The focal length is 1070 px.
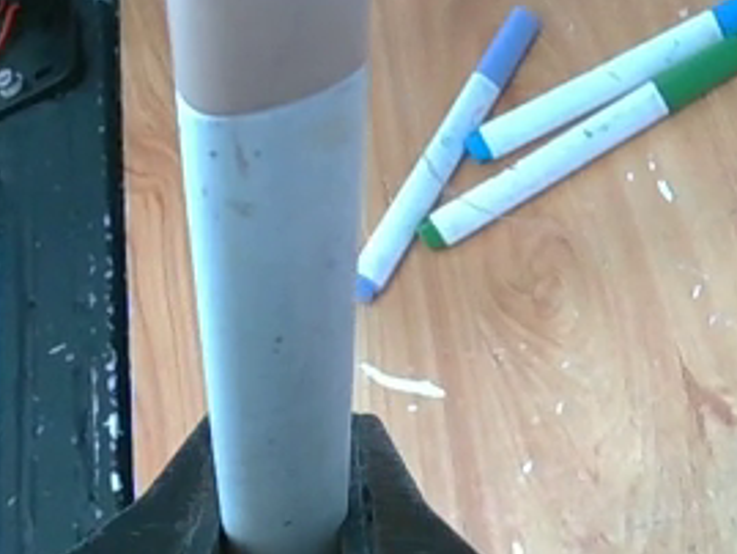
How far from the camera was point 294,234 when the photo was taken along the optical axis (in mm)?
73

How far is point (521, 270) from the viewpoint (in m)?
0.360

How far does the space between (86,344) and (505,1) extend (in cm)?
21.5

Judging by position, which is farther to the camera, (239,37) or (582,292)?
(582,292)

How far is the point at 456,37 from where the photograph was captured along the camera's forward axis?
41.8 cm

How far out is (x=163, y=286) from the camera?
42.7 cm

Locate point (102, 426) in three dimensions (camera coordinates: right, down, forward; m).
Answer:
(-0.103, 0.058, 0.410)

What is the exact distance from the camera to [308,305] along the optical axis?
7.8 centimetres

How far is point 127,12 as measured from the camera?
51.6 centimetres

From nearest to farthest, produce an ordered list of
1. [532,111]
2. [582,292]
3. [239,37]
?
[239,37], [582,292], [532,111]

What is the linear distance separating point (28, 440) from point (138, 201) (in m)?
0.110

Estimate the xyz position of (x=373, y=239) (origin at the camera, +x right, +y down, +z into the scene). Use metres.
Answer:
(0.002, -0.013, 0.380)

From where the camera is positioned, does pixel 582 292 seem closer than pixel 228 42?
No

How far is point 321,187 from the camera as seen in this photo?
71mm

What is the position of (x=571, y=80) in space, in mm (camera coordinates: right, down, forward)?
(72, -70, 384)

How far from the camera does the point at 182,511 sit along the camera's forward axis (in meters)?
0.105

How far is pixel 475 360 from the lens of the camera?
352 mm

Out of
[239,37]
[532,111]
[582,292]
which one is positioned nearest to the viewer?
[239,37]

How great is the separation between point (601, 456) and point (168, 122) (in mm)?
249

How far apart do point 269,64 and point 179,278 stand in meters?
0.369

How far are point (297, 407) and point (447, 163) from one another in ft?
1.001

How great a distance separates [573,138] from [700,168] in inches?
1.65
